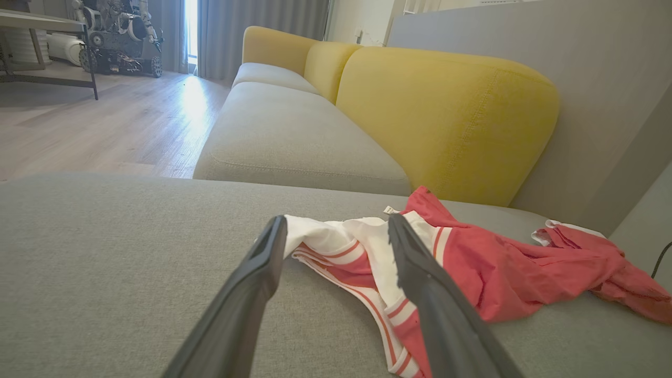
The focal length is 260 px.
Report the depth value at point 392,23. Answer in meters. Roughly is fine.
~1.6 m.
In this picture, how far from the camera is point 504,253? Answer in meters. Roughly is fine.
~0.3 m.
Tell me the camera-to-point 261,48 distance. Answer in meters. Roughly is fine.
~2.4 m.
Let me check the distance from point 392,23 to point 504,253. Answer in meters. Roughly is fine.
~1.8 m.
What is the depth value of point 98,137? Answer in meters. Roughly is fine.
~1.2 m.
